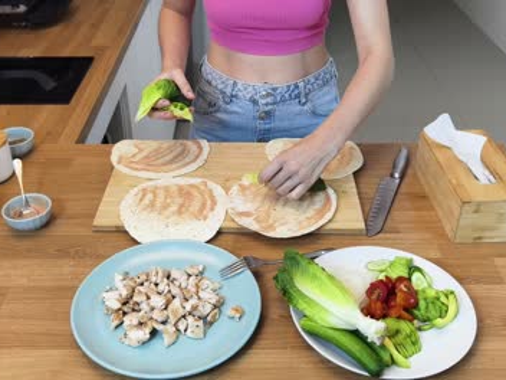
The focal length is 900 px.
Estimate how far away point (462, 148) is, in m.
1.64
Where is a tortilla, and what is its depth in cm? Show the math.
Pixel: (174, 209)
Edge pixels: (120, 215), (226, 205)
Apparent size = √((226 − 120)² + (215 − 205)²) = 106 px
Physical size ≈ 19.4 cm
Distance = focal length × physical size ÷ apparent size = 900 × 19.4 ÷ 106 = 164.7 cm
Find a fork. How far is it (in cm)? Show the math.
Pixel: (260, 262)
Edge pixels: (219, 271), (334, 249)
Apparent size = √((334 − 219)² + (271 − 249)²) = 117 px
Physical size ≈ 19.3 cm
Distance = focal length × physical size ÷ apparent size = 900 × 19.3 ÷ 117 = 148.5 cm
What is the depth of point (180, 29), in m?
2.07
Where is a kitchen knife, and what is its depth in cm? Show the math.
Pixel: (385, 195)
Edge pixels: (368, 236), (406, 148)
Apparent size = √((406 − 368)² + (236 − 148)²) = 96 px
Physical size ≈ 17.5 cm
Distance = focal length × physical size ÷ apparent size = 900 × 17.5 ÷ 96 = 164.1 cm
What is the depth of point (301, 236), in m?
1.58
